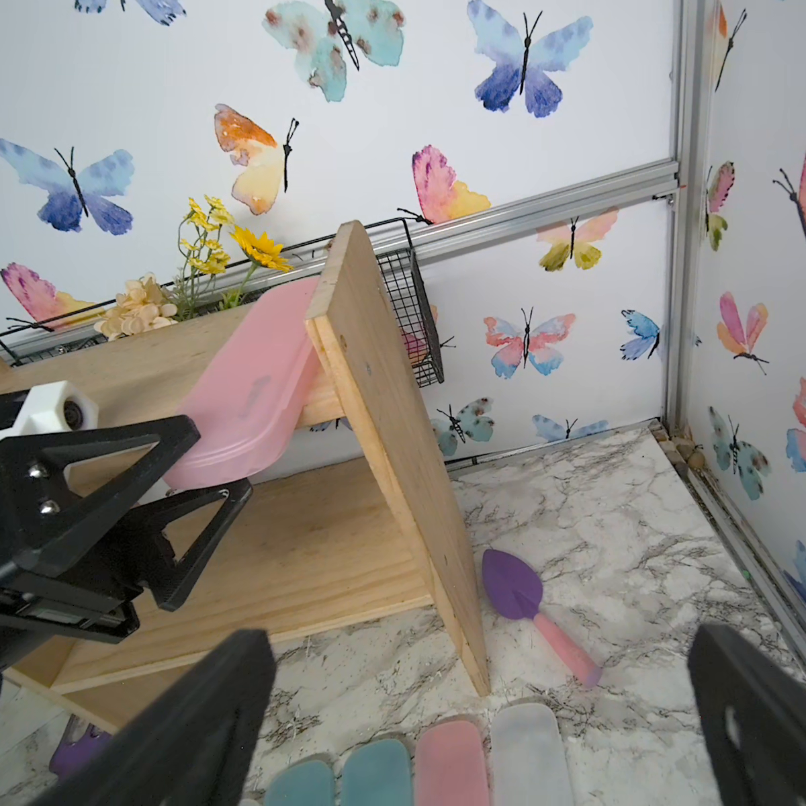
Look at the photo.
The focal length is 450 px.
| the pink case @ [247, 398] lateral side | left |
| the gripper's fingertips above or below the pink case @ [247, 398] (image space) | below |
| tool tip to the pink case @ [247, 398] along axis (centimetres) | 17 |
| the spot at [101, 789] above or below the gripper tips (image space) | below |
